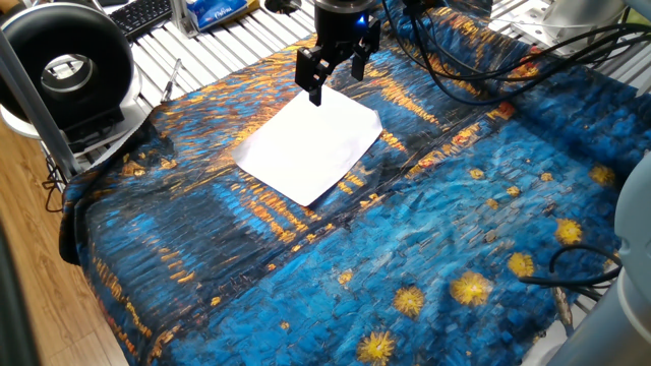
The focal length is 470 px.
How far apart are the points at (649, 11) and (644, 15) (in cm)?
1.2
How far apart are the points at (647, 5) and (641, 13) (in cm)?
1.6
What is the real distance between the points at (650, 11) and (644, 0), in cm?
1.0
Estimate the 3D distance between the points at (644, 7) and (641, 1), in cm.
0.5
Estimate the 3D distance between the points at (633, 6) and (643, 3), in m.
0.01
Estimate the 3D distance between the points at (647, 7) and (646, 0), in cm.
0.6
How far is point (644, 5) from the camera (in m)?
0.35
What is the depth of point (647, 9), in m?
0.35
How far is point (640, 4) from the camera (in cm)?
35.3
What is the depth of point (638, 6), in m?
0.36
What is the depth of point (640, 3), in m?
0.35
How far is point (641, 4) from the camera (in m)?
0.35
